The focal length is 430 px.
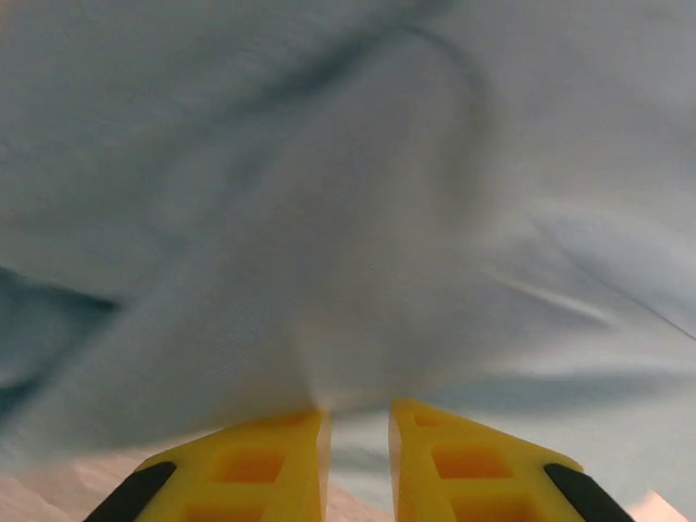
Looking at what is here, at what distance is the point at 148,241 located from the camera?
0.275 ft

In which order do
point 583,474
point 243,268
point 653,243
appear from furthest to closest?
point 653,243
point 243,268
point 583,474

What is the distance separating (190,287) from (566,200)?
0.09 meters

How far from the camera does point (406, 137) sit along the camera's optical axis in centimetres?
8.3

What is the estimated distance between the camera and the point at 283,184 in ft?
0.27

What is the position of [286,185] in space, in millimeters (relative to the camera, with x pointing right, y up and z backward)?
(-13, 15, -83)

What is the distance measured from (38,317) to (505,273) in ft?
0.34

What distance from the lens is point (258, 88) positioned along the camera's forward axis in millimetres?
74

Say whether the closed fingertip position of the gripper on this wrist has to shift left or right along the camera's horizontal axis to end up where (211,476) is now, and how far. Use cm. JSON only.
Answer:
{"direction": "left", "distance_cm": 2.2}

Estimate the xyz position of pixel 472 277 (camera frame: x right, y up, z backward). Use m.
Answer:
(0.029, -0.004, -0.104)

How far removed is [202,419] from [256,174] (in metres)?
0.06

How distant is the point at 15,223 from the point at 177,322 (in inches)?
1.34

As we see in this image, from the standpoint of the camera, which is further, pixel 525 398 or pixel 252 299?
pixel 525 398

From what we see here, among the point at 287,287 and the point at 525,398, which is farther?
the point at 525,398

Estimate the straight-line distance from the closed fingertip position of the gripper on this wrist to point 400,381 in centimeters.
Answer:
2.0

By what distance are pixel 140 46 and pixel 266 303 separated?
0.169 feet

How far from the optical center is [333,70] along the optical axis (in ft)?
0.25

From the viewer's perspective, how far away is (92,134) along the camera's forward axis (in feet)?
0.24

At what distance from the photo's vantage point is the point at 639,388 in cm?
13.7

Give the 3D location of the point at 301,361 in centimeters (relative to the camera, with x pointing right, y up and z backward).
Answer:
(-1.2, -2.3, -9.7)

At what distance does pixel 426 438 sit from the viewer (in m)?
0.07

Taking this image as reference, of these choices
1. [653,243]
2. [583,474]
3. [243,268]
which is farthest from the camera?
[653,243]

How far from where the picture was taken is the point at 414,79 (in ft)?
0.26

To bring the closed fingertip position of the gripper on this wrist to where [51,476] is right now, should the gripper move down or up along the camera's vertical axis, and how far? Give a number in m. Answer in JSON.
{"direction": "down", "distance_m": 0.022}

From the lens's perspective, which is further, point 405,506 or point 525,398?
point 525,398

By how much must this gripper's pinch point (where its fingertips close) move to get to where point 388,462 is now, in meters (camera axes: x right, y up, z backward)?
(0.010, -0.029, -0.042)

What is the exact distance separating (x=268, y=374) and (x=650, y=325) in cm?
11.0
